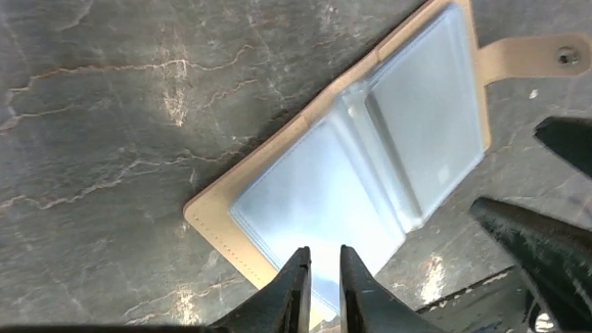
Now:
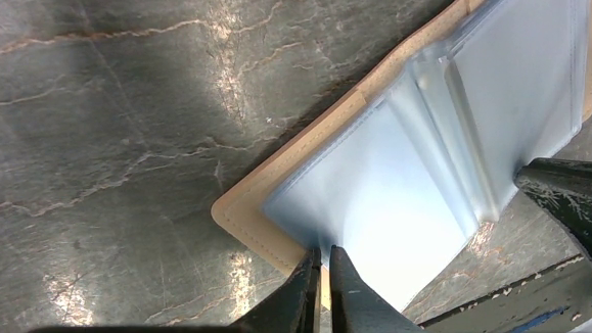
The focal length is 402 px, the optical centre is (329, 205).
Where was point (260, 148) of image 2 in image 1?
[226, 160]
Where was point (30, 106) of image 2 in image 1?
[52, 118]
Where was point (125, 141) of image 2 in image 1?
[121, 149]
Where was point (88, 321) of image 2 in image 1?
[75, 311]
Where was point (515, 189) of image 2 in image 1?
[436, 205]
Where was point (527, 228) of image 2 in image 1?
[452, 243]
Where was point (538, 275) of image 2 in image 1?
[468, 289]
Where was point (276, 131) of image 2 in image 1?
[239, 147]
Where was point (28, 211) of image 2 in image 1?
[37, 204]
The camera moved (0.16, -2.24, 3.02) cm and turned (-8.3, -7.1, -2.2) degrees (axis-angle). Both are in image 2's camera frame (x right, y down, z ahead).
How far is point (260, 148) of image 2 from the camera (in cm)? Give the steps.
Same point in image 1: (226, 160)
Lens distortion: small
Corrected for the turn = (226, 160) rotated by (8.3, 7.1, 2.2) degrees = (279, 98)
Parallax in y = 98 − 148 = -50 px
Pixels from centre = 98 − 205 = -107 px
Depth = (focal length × move down − pixels from centre × move ahead) / parallax = (402 × (-2.24) − (-107) × 3.02) / (-50) = (-900.48 − (-323.14)) / (-50) = -577.34 / (-50) = 11.5 cm
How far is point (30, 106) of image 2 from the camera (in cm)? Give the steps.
Same point in image 1: (52, 118)
Lens distortion: small
Corrected for the turn = (52, 118) rotated by (8.3, 7.1, 2.2) degrees = (115, 54)
Parallax in x = 115 − 30 = 85 px
Pixels from centre = 115 − 329 = -214 px
Depth = (focal length × move right − pixels from centre × move ahead) / parallax = (402 × 0.16 − (-214) × 3.02) / 85 = (64.32 − (-646.28)) / 85 = 710.6 / 85 = 8.4 cm
